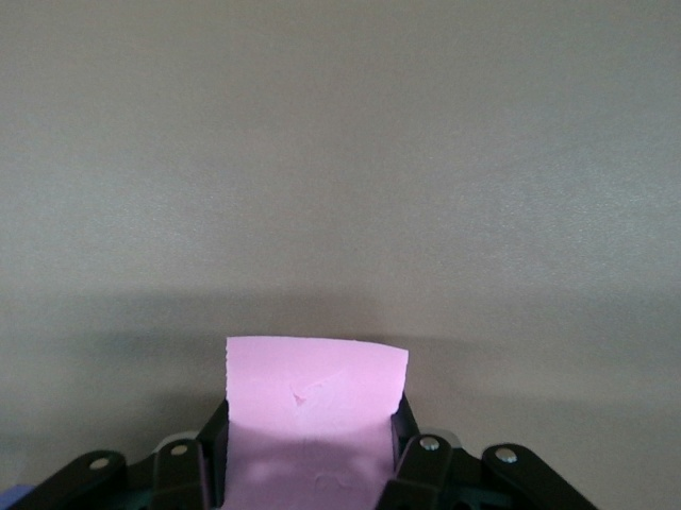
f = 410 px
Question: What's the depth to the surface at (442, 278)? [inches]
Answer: That's 7.4 in.

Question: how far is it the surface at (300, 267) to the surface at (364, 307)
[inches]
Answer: It comes to 1.4 in.

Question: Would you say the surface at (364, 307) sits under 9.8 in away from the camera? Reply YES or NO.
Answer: YES.

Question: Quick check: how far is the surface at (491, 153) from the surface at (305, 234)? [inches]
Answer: It's about 3.7 in.

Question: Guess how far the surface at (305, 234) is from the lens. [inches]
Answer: 7.6 in from the camera.

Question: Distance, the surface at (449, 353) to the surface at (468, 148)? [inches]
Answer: Approximately 3.7 in.

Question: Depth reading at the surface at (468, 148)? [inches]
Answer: I'd estimate 7.5 in.

